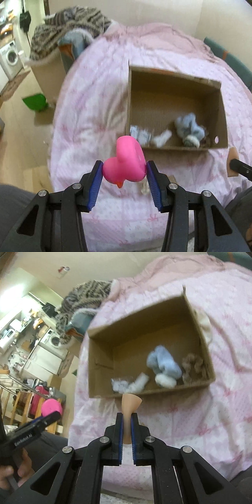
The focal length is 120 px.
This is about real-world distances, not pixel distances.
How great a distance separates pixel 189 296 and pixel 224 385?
453 mm

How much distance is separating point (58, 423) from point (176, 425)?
1626 millimetres

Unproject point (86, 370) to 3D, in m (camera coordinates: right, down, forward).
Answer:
(-0.177, -0.033, 0.509)

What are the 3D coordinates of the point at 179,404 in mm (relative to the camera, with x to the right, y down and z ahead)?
(117, 56, 238)

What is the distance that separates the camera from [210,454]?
132mm

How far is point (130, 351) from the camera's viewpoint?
36.6 centimetres

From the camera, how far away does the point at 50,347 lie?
2425mm

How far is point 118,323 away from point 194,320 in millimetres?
182

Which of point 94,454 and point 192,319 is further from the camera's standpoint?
point 192,319

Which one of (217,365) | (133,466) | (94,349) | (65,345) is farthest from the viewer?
(65,345)

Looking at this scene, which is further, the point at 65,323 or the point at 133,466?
the point at 65,323

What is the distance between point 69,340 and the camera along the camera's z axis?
34.14 inches

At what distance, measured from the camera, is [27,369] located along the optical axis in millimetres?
1844

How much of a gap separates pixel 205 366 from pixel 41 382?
8.619 ft

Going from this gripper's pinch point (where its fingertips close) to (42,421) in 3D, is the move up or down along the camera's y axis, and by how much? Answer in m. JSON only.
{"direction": "down", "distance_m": 0.027}

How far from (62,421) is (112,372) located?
1.502 m

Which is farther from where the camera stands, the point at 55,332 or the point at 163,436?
the point at 55,332

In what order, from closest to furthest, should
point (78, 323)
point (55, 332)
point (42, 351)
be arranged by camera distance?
point (78, 323)
point (42, 351)
point (55, 332)

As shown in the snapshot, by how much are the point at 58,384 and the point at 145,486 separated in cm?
233.7

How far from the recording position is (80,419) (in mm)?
401

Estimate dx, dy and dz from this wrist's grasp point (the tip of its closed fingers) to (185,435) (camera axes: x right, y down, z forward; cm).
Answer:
(11.4, 6.6, 6.7)

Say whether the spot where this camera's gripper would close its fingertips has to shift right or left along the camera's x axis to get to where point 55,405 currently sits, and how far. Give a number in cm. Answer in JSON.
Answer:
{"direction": "left", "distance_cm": 14.4}

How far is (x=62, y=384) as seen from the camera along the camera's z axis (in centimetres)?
203.3

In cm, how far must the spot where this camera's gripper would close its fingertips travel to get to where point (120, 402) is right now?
21.7

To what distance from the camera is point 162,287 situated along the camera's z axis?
2.085 feet

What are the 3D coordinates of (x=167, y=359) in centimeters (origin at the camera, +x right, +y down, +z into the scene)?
(8.6, -4.0, 23.8)

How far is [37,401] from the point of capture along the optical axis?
150.1cm
